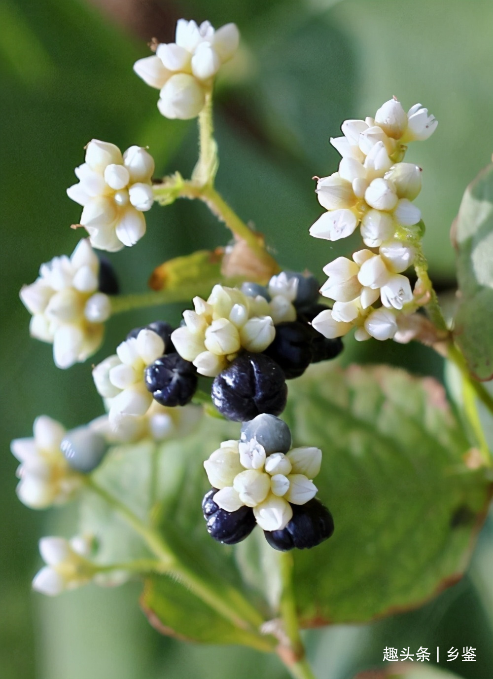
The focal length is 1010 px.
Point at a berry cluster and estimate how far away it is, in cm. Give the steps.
Location: (265, 489)
Endpoints: (230, 441), (309, 547)
Size in the image = sqrt((309 - 230)**2 + (547 - 441)**2) = 132 px
Real size ~ 1.0 cm
Distance from the camera = focal length * real size / size in the image = 1010 * 1.0 / 132 = 7.7 cm
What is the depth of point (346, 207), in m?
0.08
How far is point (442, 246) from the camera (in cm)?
11.5
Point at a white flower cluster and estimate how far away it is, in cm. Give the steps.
Location: (377, 216)
Endpoints: (357, 339), (389, 100)
Size in the image = sqrt((389 - 357)**2 + (339 - 100)**2) = 241 px
Real size ~ 1.9 cm
Distance from the camera = focal length * real size / size in the image = 1010 * 1.9 / 241 = 8.0 cm
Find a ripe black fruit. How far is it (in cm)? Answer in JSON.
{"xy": [249, 388], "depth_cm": 8.0}
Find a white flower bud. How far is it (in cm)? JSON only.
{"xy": [334, 225], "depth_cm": 7.7}
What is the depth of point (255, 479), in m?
0.08
